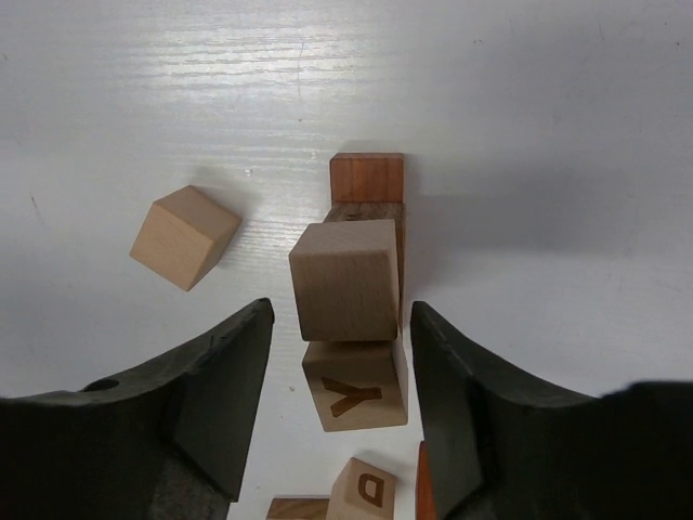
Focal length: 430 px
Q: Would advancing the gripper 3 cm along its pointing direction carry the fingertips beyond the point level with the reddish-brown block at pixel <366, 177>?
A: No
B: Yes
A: A: No
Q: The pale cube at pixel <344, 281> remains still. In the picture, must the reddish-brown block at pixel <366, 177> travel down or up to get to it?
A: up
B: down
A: B: down
